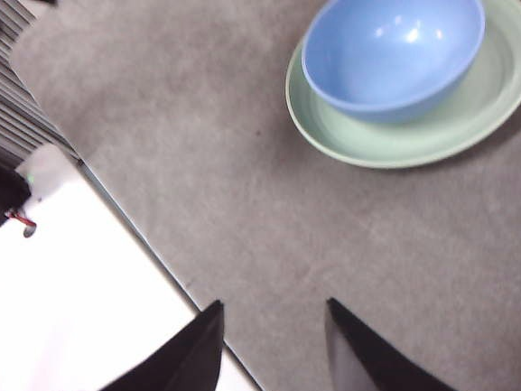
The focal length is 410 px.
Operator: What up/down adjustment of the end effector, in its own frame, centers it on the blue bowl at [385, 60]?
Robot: 6.9 centimetres up
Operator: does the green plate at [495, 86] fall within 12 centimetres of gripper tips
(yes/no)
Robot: No
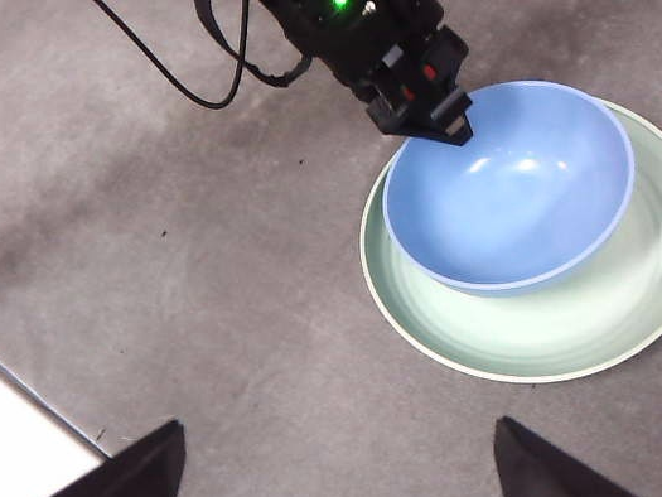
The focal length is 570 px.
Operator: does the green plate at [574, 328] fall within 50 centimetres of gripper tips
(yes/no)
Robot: Yes
